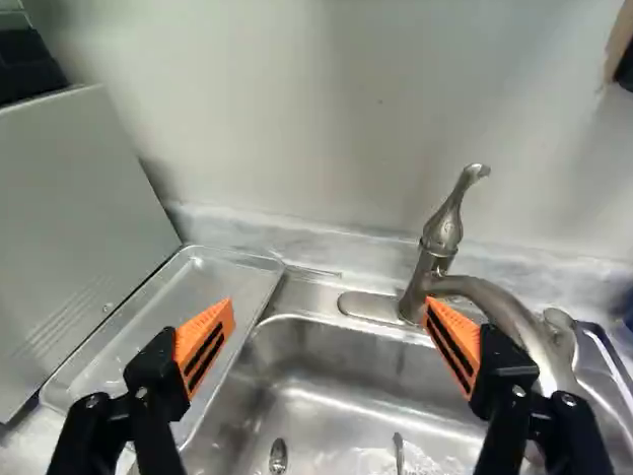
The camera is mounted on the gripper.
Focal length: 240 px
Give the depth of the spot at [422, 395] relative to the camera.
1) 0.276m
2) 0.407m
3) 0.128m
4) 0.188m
2)
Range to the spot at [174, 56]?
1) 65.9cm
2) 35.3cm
2)
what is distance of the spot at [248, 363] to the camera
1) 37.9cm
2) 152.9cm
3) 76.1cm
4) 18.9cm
1)
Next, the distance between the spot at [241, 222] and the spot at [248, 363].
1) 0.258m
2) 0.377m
1)
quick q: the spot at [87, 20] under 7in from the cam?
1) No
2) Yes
1)
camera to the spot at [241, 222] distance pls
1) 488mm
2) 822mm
1)
